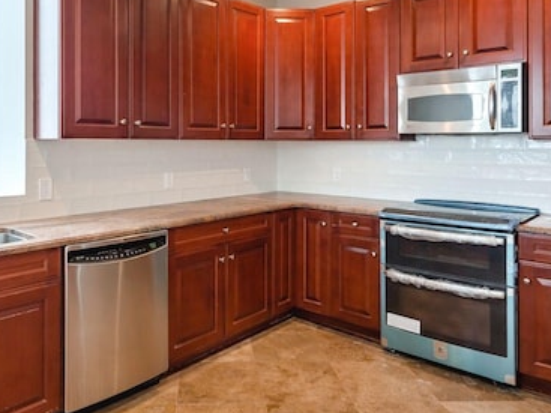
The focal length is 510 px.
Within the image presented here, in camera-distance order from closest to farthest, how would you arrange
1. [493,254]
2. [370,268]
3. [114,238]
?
[114,238] → [493,254] → [370,268]

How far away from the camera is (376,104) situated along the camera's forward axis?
3.77 metres

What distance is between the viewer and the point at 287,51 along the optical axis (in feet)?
13.2

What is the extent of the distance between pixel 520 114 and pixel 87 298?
105 inches

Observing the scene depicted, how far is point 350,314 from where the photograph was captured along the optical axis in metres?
3.75

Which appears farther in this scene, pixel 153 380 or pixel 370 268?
pixel 370 268

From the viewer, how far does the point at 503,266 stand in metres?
3.02

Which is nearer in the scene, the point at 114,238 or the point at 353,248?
the point at 114,238

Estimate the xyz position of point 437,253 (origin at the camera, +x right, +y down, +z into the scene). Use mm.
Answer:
(980, 281, 3255)

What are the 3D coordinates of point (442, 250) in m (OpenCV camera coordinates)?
(1.00, 0.26, 3.23)

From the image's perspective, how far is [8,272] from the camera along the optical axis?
216 centimetres

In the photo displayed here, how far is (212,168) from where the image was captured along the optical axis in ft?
13.5

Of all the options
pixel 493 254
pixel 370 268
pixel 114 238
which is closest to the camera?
pixel 114 238

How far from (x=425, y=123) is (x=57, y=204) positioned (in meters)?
2.46

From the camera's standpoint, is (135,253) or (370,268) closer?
(135,253)

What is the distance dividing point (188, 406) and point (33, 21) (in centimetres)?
230

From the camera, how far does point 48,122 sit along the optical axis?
2.69 meters

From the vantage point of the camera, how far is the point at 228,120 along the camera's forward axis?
146 inches

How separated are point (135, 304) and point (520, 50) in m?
2.69

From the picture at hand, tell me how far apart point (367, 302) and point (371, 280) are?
6.7 inches

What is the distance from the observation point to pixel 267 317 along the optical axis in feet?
12.5

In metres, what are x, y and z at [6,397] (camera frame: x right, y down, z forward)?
(-1.20, 0.85, 2.18)

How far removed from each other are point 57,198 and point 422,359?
2527 mm
